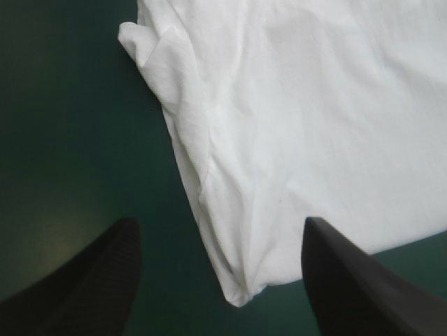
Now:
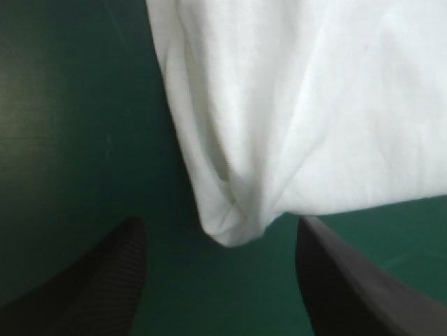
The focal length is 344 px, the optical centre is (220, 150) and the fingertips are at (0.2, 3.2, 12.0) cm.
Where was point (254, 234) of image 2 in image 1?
[248, 297]
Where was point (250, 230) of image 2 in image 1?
[246, 296]
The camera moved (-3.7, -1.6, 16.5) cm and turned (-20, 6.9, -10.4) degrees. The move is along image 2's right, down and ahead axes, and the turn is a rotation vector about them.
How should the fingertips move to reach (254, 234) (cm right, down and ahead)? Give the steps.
Same point in image 1: (248, 297)
Lens distortion: small
With the camera's turn undone = (248, 297) rotated by (20, -6.9, 10.4) degrees = (191, 168)
Shift in y = 168 - 234 = -66 px
Pixels from centre = 168 - 150 = 18 px
Depth = (focal length · move down - pixels from centre · move ahead) / shift = (344 · (-1.6) - 18 · 16.5) / (-66) = (-550.4 - 297) / (-66) = -847.4 / (-66) = 12.8 cm
Right of the camera = (x - centre x) · depth / focal length = (254 - 220) · 12.8 / 344 = 1.3 cm
Down from the camera = (y - centre y) · depth / focal length = (234 - 150) · 12.8 / 344 = 3.1 cm
Offset = (right, down, depth) - fingertips = (1.3, 3.1, 12.8) - (0.2, 3.2, 12.0) = (1.1, -0.1, 0.8) cm
Between the fingers? maybe
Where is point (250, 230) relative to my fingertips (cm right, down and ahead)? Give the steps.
Same point in image 1: (246, 296)
Lens distortion: small
With the camera's turn undone = (246, 296) rotated by (20, -6.9, 10.4) degrees = (190, 167)
Shift in y = 167 - 230 = -63 px
Pixels from centre = 167 - 150 = 17 px
Depth = (focal length · move down - pixels from centre · move ahead) / shift = (344 · (-1.6) - 17 · 16.5) / (-63) = (-550.4 - 280.5) / (-63) = -830.9 / (-63) = 13.2 cm
Right of the camera = (x - centre x) · depth / focal length = (250 - 220) · 13.2 / 344 = 1.2 cm
Down from the camera = (y - centre y) · depth / focal length = (230 - 150) · 13.2 / 344 = 3.1 cm
Offset = (right, down, depth) - fingertips = (1.2, 3.1, 13.2) - (0.2, 3.2, 12.0) = (1.0, -0.1, 1.2) cm
Between the fingers? maybe
